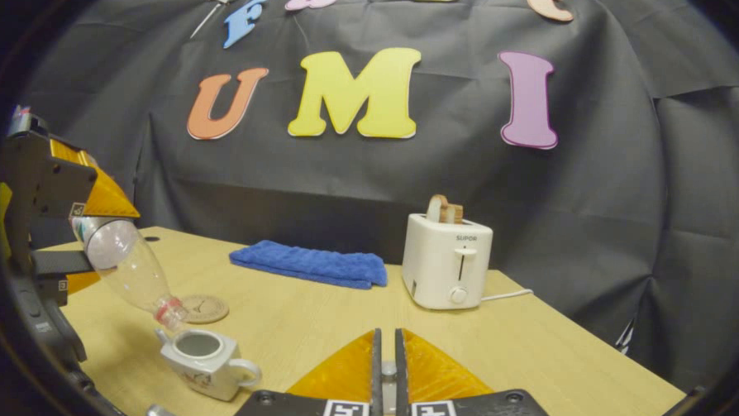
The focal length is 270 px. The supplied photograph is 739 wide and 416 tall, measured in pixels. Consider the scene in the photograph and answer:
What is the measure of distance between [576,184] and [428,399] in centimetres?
72.6

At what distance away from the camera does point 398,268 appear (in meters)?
0.70

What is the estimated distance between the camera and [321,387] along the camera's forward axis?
0.08m

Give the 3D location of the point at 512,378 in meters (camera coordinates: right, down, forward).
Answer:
(0.160, 0.215, 0.219)

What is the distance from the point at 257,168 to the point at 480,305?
2.333ft

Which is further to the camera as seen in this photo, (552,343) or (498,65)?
(498,65)

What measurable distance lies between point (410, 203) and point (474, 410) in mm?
640

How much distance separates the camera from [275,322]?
345mm

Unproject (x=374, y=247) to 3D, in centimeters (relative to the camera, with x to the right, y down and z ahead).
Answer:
(1.3, 12.0, 73.2)

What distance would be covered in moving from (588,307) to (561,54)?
0.84 m

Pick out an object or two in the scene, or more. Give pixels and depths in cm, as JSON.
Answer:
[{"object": "teapot", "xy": [207, 360], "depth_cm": 15.3}]

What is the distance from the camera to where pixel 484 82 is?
23.97 inches

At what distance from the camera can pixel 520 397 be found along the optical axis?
0.188 ft

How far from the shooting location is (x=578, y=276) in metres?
0.56

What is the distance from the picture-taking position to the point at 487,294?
1.679ft

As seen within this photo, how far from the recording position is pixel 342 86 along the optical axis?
0.71 metres

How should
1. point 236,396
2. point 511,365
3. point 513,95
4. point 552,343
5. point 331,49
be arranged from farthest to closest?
point 331,49 > point 513,95 > point 552,343 > point 511,365 > point 236,396

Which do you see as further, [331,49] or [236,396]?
[331,49]
